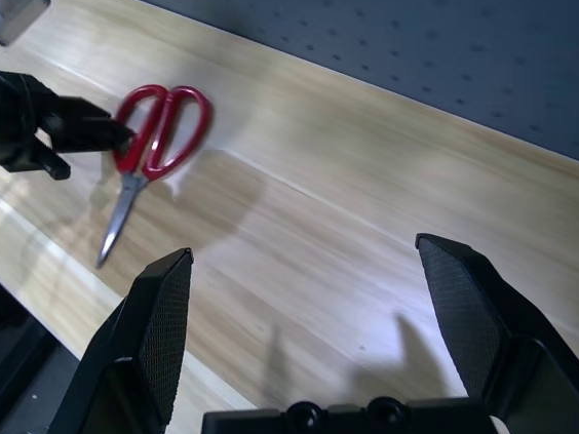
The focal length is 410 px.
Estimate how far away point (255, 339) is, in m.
0.264
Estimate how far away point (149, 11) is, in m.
0.397
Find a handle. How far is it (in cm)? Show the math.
Pixel: (155, 169)
Endpoints: (166, 173), (195, 90)
Apparent span = sqrt((195 - 166)^2 + (173 - 90)^2) = 88 px
Physical span: about 7.5 cm
Distance = focal length * physical span / apparent span = 410 * 7.5 / 88 = 34.9 cm
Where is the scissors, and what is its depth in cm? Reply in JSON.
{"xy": [176, 97], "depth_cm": 33.8}
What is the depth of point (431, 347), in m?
0.235
